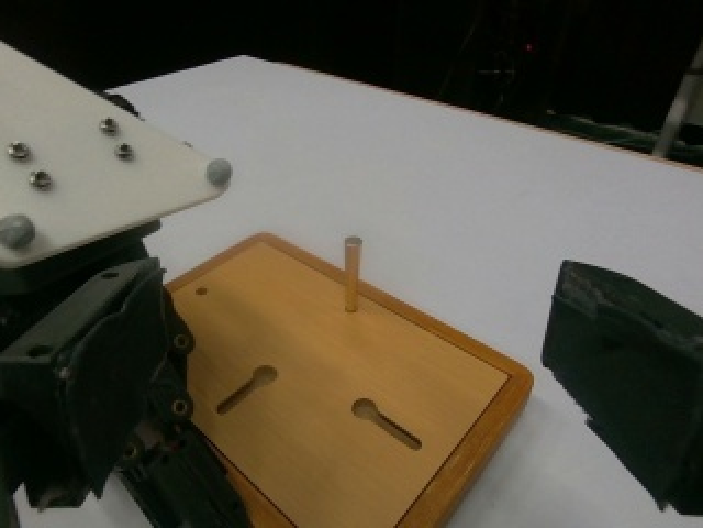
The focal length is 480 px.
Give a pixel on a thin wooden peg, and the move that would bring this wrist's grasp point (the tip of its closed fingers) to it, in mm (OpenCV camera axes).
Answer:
(352, 273), offset (2, -2, 112)

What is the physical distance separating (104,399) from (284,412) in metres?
0.125

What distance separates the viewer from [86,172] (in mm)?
101

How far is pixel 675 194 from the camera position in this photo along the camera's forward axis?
0.380m

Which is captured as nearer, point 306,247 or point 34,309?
point 34,309

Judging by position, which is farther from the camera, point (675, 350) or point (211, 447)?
point (211, 447)

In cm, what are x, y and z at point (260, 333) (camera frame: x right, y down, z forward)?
(-4.4, 3.3, 22.3)

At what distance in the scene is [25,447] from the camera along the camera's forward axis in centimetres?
6.1

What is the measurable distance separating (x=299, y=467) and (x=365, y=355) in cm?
6.0

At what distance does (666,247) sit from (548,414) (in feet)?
0.567

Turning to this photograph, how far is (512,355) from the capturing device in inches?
9.63

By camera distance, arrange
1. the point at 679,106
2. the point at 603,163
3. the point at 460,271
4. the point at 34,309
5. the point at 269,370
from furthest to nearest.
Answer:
the point at 679,106, the point at 603,163, the point at 460,271, the point at 269,370, the point at 34,309

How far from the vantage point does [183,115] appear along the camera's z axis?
0.512 m

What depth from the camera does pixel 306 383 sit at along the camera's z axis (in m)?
0.200

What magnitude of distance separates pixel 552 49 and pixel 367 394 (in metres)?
1.959

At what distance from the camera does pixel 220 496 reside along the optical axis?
0.485ft

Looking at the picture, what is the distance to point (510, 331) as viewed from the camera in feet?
0.848

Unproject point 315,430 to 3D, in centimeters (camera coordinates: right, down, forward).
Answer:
(-1.4, 6.3, 18.2)
